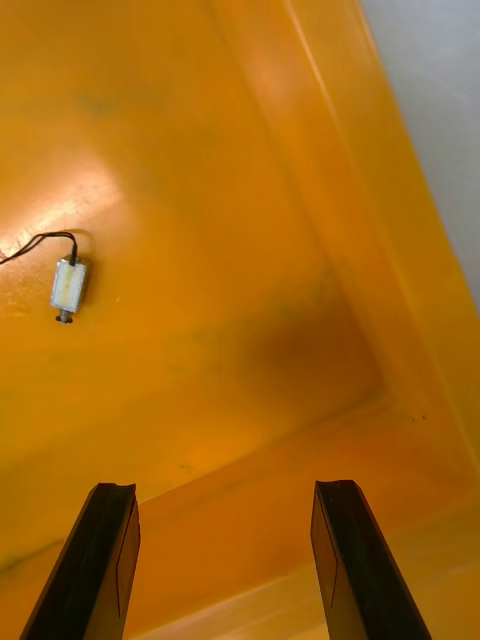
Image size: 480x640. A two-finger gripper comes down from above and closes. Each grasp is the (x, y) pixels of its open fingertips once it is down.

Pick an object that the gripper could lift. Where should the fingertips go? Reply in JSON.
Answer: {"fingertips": [[36, 269], [115, 290]]}

